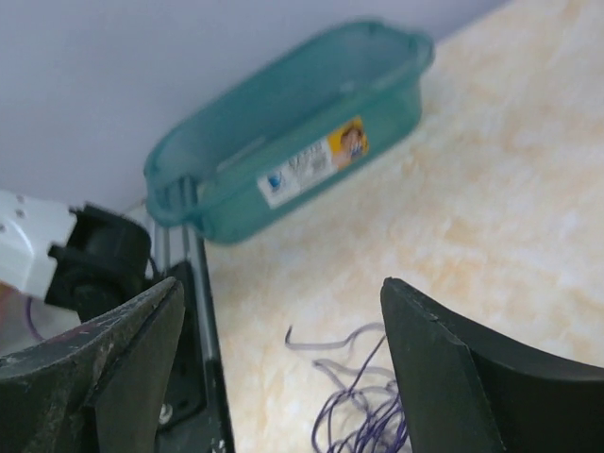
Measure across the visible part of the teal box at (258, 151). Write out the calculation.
Real span ≈ 34.9 cm
Opposite edges: (154, 218), (432, 42)
Span in pixels = √((432 − 154)² + (218 − 42)²) = 329 px
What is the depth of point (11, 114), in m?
0.541
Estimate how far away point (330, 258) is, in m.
0.401
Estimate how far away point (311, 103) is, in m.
0.607
